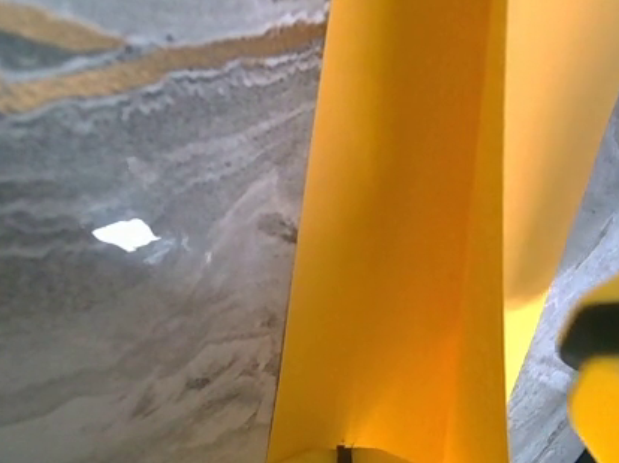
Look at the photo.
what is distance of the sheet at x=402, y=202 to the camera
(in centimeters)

7.8 cm

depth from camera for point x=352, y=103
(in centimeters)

6.4 cm

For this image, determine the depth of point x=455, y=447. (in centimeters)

11.2 cm

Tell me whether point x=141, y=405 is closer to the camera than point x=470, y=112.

Yes

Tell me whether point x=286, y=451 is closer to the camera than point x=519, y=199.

Yes

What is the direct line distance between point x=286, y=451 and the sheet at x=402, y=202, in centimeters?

3.9 cm

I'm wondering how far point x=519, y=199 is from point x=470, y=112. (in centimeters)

3.5 cm

